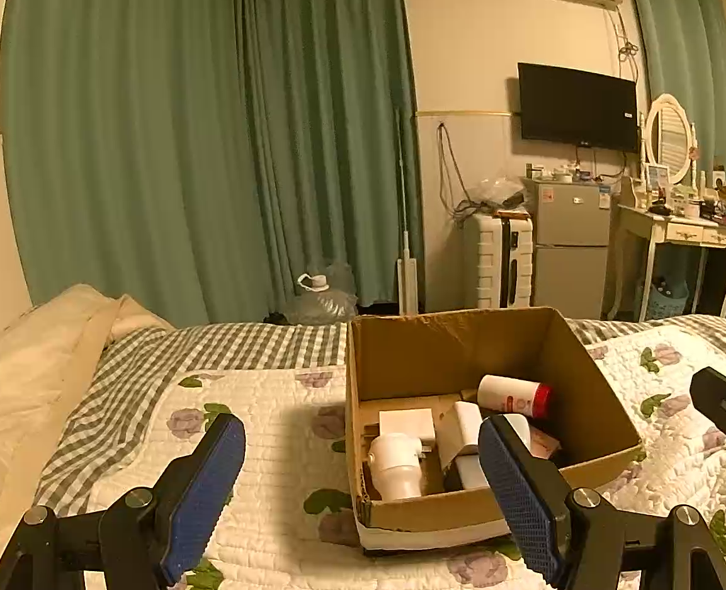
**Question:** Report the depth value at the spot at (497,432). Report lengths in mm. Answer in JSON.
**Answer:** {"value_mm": 100}

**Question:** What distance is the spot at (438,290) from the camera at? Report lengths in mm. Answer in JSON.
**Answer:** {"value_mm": 2261}

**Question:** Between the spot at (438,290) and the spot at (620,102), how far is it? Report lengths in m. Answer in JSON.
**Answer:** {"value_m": 1.593}

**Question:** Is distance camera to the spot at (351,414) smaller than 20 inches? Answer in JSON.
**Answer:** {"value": true}

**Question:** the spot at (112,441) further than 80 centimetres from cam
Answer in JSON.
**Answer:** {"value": false}

